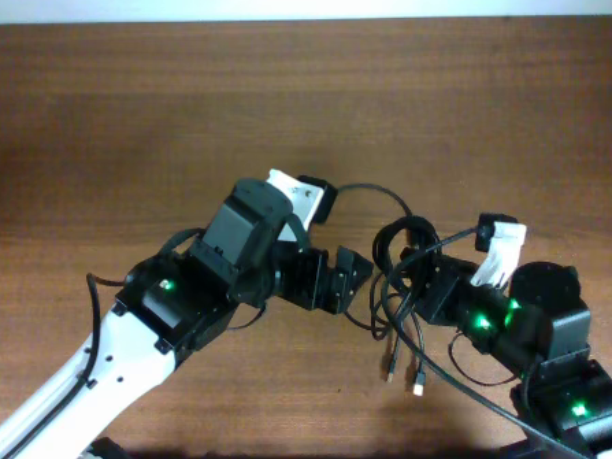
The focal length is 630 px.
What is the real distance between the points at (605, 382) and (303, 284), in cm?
28.4
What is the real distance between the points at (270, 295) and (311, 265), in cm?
5.1
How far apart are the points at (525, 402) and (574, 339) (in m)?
0.072
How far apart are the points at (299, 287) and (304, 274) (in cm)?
1.5
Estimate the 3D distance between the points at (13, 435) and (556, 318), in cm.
42.9
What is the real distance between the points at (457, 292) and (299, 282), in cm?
16.3
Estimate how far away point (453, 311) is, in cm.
64.7
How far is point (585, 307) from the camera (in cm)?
52.1
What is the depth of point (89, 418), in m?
0.450
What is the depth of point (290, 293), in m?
0.645
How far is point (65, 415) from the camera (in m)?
0.445
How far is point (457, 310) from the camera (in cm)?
64.3
